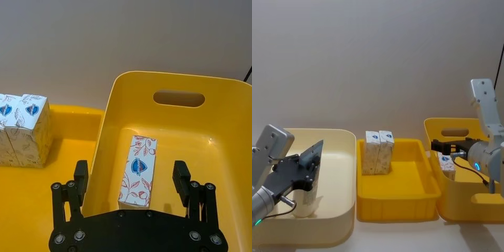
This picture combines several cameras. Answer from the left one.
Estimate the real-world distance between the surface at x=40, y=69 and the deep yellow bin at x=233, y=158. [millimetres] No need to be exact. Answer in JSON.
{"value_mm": 340}

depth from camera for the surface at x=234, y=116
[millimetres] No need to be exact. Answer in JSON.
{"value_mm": 325}

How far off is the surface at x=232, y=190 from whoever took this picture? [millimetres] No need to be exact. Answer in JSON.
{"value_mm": 307}

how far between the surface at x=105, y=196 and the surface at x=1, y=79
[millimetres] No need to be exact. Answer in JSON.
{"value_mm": 278}

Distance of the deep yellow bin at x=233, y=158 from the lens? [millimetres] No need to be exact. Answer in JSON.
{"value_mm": 325}

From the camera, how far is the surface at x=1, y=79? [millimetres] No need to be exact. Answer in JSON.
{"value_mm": 362}

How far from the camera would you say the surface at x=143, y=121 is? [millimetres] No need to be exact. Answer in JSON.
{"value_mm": 372}

